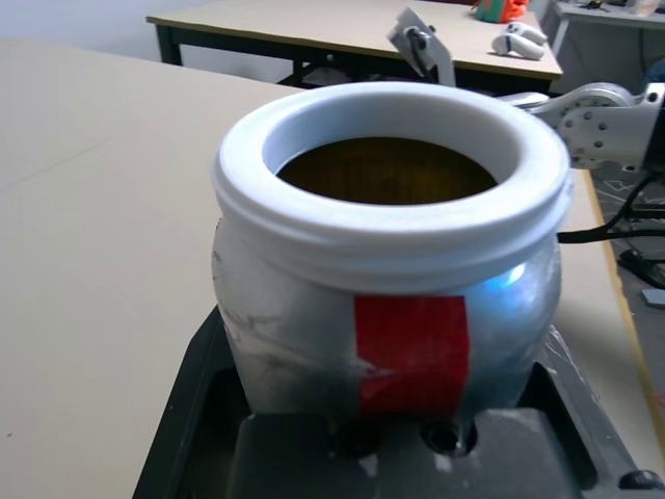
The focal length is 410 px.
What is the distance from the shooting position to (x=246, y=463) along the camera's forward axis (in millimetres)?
56

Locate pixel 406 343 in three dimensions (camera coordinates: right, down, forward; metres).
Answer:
(0.010, 0.013, 0.059)

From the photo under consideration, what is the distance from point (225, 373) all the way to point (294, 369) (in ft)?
0.08

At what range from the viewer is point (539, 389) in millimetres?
78

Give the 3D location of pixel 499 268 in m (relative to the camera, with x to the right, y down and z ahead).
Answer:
(0.024, 0.002, 0.060)

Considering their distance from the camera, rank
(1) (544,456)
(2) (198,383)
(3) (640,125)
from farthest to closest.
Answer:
(3) (640,125) > (2) (198,383) > (1) (544,456)

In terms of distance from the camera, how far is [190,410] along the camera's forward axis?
7.2 centimetres

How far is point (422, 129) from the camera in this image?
0.09 meters

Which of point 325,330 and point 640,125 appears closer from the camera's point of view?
point 325,330

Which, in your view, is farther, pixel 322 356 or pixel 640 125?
pixel 640 125

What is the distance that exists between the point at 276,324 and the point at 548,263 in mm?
45

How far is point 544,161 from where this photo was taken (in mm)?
65

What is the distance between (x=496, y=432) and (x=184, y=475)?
0.05 meters

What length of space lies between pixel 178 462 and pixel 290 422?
0.80 inches

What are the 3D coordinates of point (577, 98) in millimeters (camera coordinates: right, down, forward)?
(168, -107, 282)

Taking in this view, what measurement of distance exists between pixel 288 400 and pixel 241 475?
0.01 metres

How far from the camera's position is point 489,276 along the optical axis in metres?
0.06

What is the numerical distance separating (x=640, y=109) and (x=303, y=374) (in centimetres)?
31.0

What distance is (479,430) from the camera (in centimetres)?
5.9

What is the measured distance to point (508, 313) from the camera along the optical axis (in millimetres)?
63

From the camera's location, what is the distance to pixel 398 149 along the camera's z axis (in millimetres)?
90

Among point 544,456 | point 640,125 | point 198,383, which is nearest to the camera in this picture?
point 544,456
